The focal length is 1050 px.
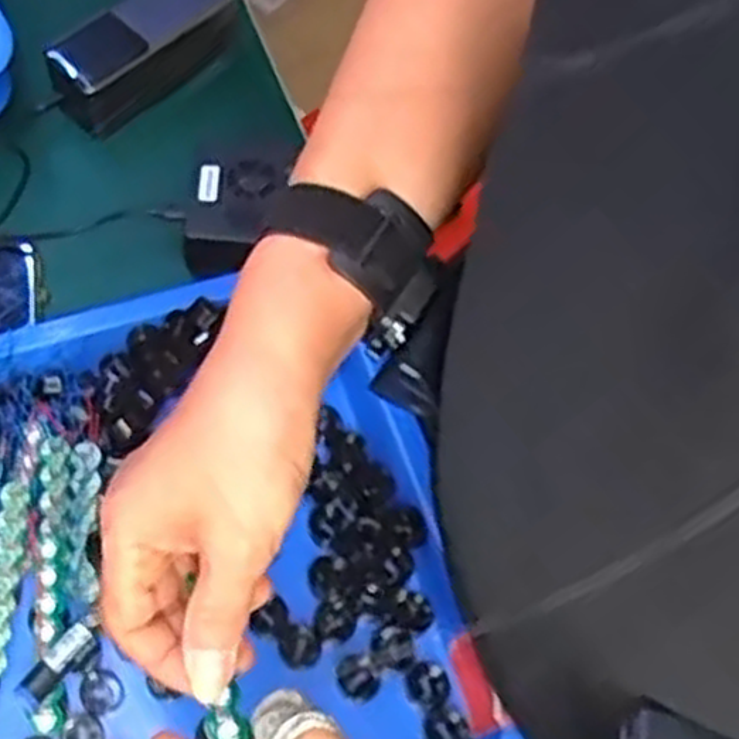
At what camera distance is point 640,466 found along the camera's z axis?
0.893ft

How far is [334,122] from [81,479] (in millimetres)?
260

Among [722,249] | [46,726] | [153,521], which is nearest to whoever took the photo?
[722,249]

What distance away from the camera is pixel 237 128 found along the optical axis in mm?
658

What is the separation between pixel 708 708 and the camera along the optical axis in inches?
12.62

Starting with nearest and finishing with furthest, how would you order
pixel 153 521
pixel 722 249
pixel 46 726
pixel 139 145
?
pixel 722 249 → pixel 153 521 → pixel 46 726 → pixel 139 145

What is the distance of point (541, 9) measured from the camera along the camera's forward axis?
0.312m

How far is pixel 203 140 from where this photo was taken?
2.157 feet

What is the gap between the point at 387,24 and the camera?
0.387 meters

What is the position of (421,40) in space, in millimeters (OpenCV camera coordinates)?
(17, -116, 373)

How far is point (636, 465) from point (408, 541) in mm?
293

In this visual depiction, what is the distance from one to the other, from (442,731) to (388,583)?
73mm

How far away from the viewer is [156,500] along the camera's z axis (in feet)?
1.198

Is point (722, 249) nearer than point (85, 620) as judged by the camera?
Yes

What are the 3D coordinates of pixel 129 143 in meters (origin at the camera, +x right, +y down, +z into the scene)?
(-0.159, -0.151, 0.680)

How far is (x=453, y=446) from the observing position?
0.370 m

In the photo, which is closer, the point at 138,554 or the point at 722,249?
the point at 722,249

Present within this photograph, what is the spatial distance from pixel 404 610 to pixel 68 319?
9.47 inches

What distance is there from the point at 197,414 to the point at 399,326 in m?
0.086

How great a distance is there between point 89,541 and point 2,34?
321 mm

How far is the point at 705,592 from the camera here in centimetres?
27.9

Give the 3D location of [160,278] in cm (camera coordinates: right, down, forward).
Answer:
(-13.2, -5.7, 65.1)
